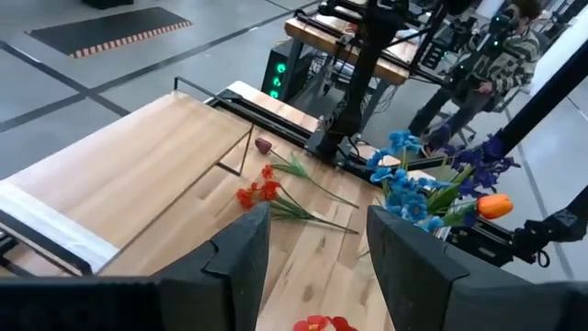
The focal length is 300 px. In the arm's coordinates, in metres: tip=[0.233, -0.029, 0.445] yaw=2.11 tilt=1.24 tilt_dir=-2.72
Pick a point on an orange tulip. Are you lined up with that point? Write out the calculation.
Orange tulip: pixel (495, 207)
Going straight down, the gripper lands: below the picture
Gap right in the picture: about 0.340 m
Gap up in the picture: about 0.220 m
Picture right, in the arm's axes = (cos(yaw), sin(yaw)) = (cos(2.11), sin(2.11)) = (-0.513, 0.858)
Picture up, in the arm's axes = (-sin(yaw), cos(yaw)) = (-0.858, -0.513)
Move = gap right * picture right + gap up * picture up = 0.340 * (-0.513, 0.858) + 0.220 * (-0.858, -0.513) = (-0.363, 0.179) m
Target = tip + move = (0.233, -0.029) + (-0.363, 0.179) = (-0.130, 0.150) m
Length of the move = sqrt((-0.363)^2 + 0.179^2) = 0.405 m
Lined up (within 0.02 m)? 0.405 >= 0.02, so no
